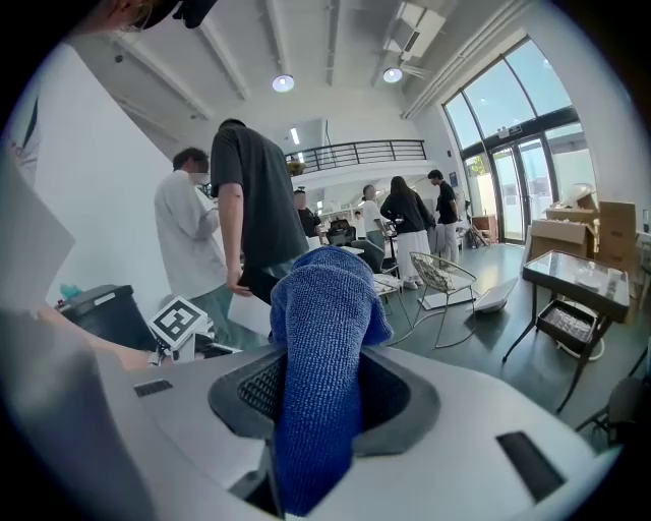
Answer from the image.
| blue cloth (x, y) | (327, 294) |
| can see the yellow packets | no |
